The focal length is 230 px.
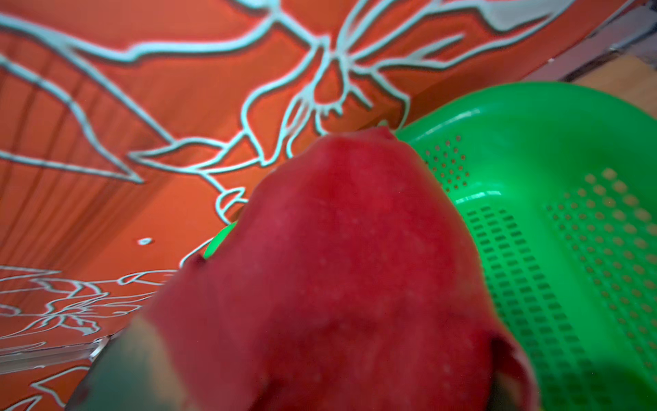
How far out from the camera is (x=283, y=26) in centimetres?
14.9

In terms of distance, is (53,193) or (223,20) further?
(53,193)

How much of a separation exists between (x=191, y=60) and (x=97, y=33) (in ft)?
0.150

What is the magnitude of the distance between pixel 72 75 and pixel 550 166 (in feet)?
1.020

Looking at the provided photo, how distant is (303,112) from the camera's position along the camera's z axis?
0.682ft

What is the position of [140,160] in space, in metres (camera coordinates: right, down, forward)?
(-0.161, -0.034, 0.204)

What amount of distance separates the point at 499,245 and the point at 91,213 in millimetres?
399

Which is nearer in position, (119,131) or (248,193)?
(119,131)

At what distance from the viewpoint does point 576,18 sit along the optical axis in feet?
0.644

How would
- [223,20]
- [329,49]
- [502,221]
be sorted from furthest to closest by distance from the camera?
[502,221] → [329,49] → [223,20]

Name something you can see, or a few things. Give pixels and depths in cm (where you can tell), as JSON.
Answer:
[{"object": "green basket", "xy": [568, 213], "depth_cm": 15.6}, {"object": "pink-and-green dragon fruit", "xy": [355, 278]}]

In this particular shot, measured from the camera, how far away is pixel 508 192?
197mm

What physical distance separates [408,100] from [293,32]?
12.7 cm

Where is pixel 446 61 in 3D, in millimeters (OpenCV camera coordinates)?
(108, -114, 201)

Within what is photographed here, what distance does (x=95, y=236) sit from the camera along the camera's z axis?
0.277 metres

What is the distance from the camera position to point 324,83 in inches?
7.47

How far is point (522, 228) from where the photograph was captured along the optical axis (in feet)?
0.626

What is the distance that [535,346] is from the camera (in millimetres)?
170
